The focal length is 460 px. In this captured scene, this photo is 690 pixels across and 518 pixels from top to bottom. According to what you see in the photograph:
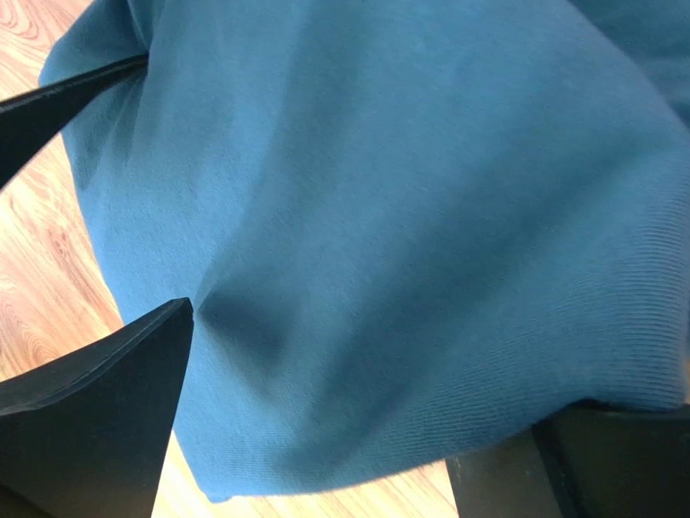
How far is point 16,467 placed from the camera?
59mm

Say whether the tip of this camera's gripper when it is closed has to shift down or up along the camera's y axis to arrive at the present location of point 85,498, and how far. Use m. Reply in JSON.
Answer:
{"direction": "down", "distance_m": 0.026}

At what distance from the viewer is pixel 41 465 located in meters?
0.064

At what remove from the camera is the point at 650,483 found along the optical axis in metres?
0.057

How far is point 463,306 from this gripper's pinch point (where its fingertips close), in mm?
60

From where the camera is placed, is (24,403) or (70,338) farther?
(70,338)

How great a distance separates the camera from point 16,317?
0.345 metres

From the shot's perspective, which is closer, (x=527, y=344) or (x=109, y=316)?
(x=527, y=344)

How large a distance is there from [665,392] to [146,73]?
19.3 centimetres

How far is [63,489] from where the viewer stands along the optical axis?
70mm

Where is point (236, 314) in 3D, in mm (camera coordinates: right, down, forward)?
(-33, 17, 140)

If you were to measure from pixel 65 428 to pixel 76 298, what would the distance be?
25.0 cm

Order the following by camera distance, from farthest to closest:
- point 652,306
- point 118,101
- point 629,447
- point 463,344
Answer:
point 118,101
point 463,344
point 652,306
point 629,447

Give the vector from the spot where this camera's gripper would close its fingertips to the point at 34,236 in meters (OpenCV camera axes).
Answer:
(-0.204, -0.033, 0.157)

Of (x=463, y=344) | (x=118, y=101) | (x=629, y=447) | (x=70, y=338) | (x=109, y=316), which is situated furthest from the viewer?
(x=70, y=338)

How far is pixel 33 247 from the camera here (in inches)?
12.17

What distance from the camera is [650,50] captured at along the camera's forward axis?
4.42 inches

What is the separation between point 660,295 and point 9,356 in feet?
1.459

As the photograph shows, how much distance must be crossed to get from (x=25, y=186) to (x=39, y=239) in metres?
0.038

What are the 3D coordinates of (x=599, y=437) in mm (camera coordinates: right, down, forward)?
(32, 23, 62)

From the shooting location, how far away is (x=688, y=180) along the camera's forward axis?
0.287 ft

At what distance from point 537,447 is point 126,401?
0.261ft

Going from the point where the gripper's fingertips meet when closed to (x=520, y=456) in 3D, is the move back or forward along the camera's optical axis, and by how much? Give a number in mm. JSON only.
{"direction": "back", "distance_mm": 65}

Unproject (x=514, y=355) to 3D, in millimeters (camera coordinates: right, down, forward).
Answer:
(32, 18, 90)

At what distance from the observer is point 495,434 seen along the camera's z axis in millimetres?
88

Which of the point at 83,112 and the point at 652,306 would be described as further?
the point at 83,112

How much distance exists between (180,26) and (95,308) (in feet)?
0.615
